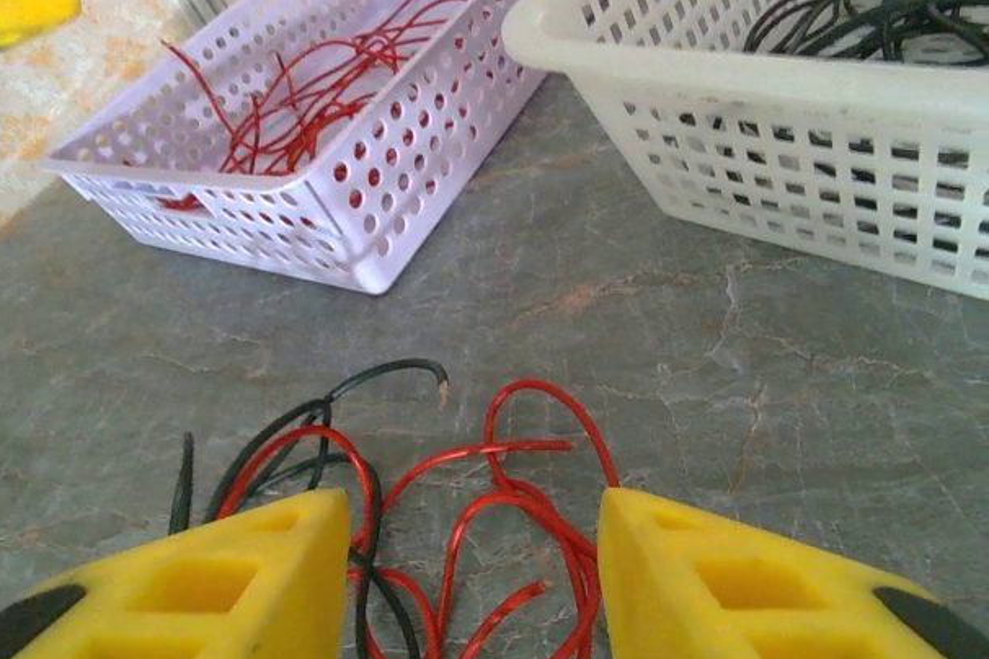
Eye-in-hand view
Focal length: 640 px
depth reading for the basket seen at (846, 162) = 17.6 cm
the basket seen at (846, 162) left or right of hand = right
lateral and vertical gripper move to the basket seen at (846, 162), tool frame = 10.3 cm right; 2.5 cm up
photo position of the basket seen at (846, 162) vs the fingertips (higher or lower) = higher
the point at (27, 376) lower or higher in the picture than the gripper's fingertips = higher
